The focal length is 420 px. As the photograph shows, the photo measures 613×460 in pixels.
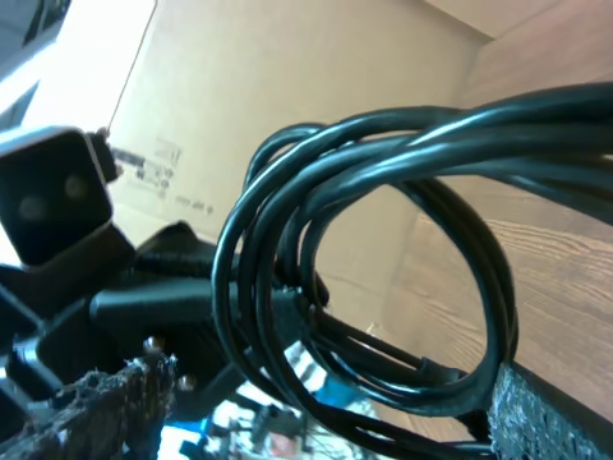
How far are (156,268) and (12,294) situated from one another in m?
0.052

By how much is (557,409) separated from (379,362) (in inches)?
2.99

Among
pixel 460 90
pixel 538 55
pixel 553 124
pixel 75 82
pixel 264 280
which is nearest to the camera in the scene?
pixel 553 124

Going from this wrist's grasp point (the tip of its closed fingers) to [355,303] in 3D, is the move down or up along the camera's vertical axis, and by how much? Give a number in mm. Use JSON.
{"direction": "down", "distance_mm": 136}

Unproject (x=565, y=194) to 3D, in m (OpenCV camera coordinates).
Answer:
(0.044, -0.006, 0.067)

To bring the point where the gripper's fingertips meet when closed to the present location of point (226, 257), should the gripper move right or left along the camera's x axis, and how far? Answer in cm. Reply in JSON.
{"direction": "left", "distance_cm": 3.0}

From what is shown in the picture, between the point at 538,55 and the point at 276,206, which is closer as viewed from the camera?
the point at 276,206

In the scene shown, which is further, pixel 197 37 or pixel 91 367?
pixel 197 37

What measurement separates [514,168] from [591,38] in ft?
2.100

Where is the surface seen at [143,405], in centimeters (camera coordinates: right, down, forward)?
(-3.1, 3.4, 8.2)

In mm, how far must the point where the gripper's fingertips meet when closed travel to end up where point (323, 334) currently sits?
49

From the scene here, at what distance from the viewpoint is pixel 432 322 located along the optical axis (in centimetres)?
71.4

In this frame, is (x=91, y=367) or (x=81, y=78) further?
(x=81, y=78)

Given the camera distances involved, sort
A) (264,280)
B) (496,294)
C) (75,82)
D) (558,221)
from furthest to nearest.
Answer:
(75,82) → (558,221) → (264,280) → (496,294)

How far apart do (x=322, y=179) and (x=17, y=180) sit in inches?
4.27

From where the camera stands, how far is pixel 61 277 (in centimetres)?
17.1

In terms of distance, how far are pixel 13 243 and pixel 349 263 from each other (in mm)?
831

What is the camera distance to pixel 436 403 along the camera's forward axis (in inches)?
4.83

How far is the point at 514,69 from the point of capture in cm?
71.9

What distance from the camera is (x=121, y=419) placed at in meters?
0.075

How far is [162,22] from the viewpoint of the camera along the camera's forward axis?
0.876 metres

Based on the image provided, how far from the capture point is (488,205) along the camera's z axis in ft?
2.162

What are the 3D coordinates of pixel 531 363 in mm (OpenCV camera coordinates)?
(261, 154, 459)

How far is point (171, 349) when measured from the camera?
161mm

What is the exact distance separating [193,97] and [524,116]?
2.950 feet

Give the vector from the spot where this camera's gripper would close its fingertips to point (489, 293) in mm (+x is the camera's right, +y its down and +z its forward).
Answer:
(38, -19, 3)

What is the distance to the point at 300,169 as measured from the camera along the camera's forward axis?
10.4 centimetres
